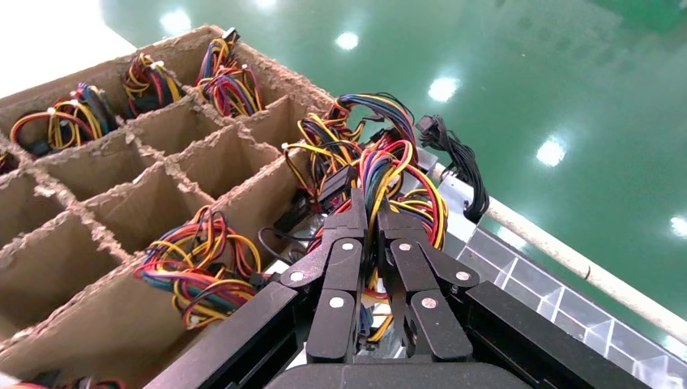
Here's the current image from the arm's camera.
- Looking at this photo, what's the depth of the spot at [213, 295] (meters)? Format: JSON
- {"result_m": 0.265}
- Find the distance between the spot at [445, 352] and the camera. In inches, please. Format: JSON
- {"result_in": 3.0}
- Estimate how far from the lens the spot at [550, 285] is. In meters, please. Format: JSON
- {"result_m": 0.507}
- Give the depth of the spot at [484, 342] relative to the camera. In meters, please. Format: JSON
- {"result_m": 0.095}
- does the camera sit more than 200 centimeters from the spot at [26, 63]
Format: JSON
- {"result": false}
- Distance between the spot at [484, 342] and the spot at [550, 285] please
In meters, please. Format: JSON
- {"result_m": 0.494}
